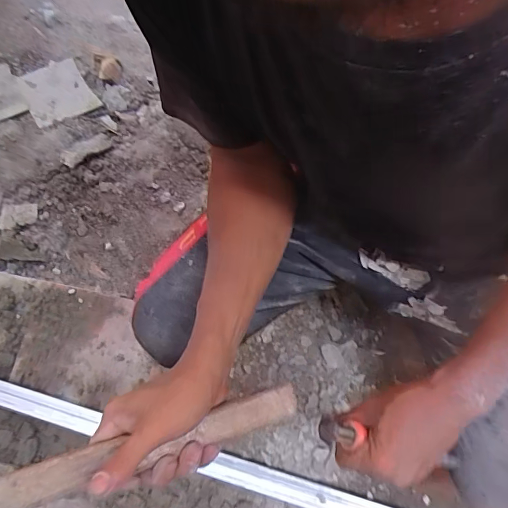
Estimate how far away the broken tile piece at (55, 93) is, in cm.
98.3
